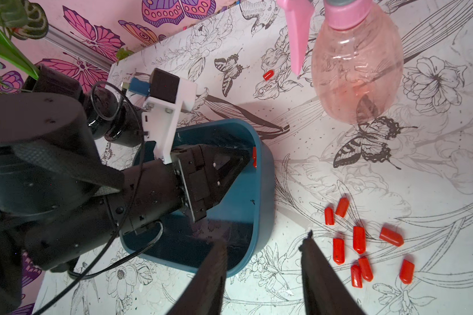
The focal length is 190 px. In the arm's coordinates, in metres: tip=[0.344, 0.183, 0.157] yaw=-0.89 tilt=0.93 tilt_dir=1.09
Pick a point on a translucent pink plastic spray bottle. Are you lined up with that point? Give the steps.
Translucent pink plastic spray bottle: pixel (358, 49)
Where the gripper would land if lowered vertically: (324, 234)
Offset right in the picture ~ 0.059 m
Offset up in the picture ~ 0.128 m
Picture right, in the arm's axes = (cos(yaw), sin(yaw)) = (cos(-0.89), sin(-0.89)) = (0.629, -0.777)
Picture up, in the arm's axes = (-sin(yaw), cos(yaw)) = (0.777, 0.629)
Move = offset right * picture right + offset up * picture up = 0.059 * (0.629, -0.777) + 0.128 * (0.777, 0.629) = (0.137, 0.035) m
Target = tip + move = (0.344, 0.183) + (0.137, 0.035) = (0.481, 0.218) m
Length of the move = sqrt(0.137**2 + 0.035**2) = 0.141 m
Lined up (within 0.02 m)? 0.141 >= 0.02, so no
